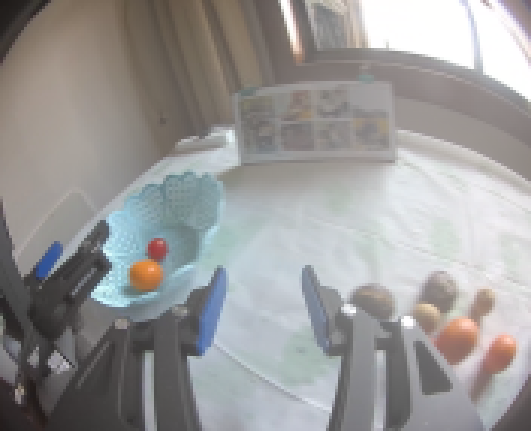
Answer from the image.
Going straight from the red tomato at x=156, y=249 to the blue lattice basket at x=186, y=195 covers 3.9 inches.
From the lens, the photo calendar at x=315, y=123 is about 12.3 inches away.
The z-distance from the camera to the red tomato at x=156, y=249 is 8.7 inches.
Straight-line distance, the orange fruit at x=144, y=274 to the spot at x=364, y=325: 8.2 inches.
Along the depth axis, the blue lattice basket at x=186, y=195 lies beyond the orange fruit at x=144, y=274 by 4.0 inches.
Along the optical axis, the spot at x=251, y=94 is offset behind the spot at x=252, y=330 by 6.4 inches.
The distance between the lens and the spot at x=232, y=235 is 9.9 inches.
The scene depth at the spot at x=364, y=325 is 2.5 inches.
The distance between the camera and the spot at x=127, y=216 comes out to 10.8 inches.
